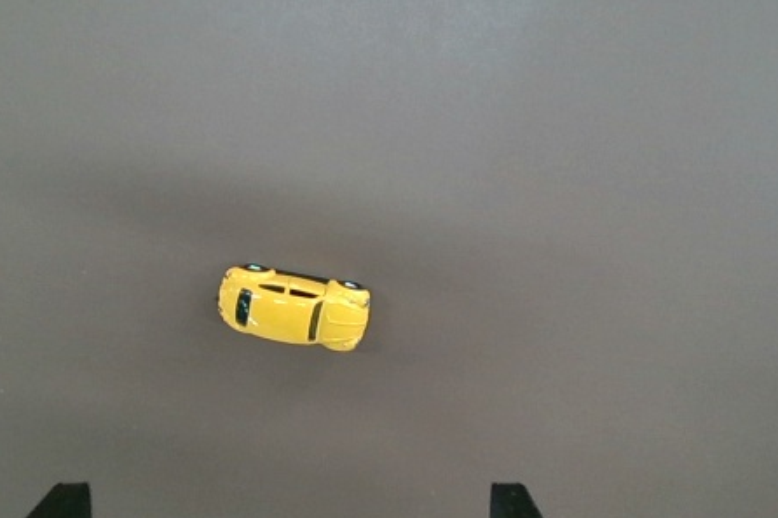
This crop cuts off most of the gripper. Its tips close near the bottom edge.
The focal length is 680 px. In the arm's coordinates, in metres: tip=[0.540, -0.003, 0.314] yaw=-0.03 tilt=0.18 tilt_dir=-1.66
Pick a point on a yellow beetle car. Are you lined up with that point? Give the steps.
Yellow beetle car: pixel (278, 304)
Where the gripper would land: (324, 208)
Gap right in the picture ≈ -0.031 m
Gap up in the picture ≈ -0.056 m
Picture right, in the arm's axes = (cos(yaw), sin(yaw)) = (cos(-0.03), sin(-0.03)) = (1.000, -0.030)
Picture up, in the arm's axes = (-sin(yaw), cos(yaw)) = (0.030, 1.000)
Move = gap right × picture right + gap up × picture up = -0.031 × (1.000, -0.030) + (-0.056) × (0.030, 1.000) = (-0.033, -0.055) m
Goal = tip + move = (0.540, -0.003) + (-0.033, -0.055) = (0.507, -0.058) m
Distance to move = √((-0.033)² + (-0.055)²) = 0.064 m
Lined up (within 0.02 m)? 0.064 ≥ 0.02, so no
